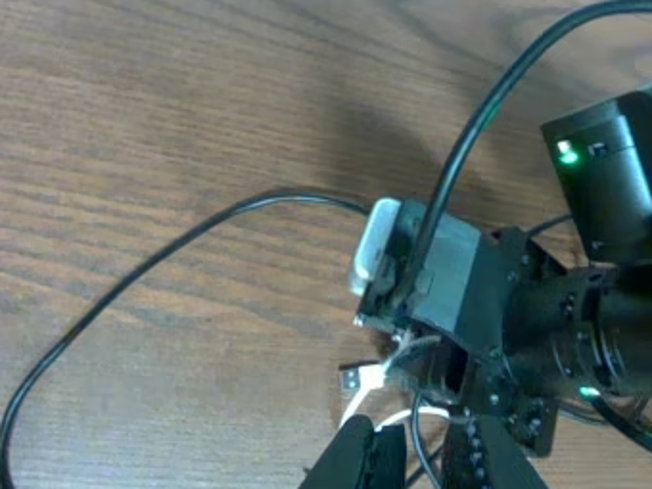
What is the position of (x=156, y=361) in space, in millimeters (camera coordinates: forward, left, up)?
(376, 95, -67)

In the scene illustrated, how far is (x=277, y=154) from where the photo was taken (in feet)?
1.36

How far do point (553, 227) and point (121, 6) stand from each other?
327 mm

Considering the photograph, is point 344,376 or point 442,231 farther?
point 344,376

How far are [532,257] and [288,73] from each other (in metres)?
0.22

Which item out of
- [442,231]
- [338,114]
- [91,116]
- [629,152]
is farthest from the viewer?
[338,114]

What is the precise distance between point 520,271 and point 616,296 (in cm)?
6.5

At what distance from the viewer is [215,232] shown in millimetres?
397

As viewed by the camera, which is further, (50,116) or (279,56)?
(279,56)

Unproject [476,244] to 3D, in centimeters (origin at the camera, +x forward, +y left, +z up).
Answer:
(28.1, -7.0, 0.0)

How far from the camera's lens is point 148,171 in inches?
15.65

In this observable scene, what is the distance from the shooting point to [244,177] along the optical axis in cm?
40.7

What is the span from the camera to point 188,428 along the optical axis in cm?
37.2

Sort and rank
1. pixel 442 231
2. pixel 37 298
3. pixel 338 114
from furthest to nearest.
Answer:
pixel 338 114, pixel 37 298, pixel 442 231

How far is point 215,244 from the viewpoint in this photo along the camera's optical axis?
15.57 inches

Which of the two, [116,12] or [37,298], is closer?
[37,298]

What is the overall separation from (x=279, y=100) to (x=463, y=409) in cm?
24.1

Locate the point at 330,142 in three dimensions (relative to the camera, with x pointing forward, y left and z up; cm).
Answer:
(42.3, -0.4, 6.8)

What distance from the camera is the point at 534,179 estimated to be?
44.6 centimetres

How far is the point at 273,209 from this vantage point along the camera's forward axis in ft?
1.33

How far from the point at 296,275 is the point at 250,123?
0.10 metres

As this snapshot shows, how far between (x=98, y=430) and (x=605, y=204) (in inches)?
11.56

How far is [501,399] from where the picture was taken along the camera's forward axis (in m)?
0.28
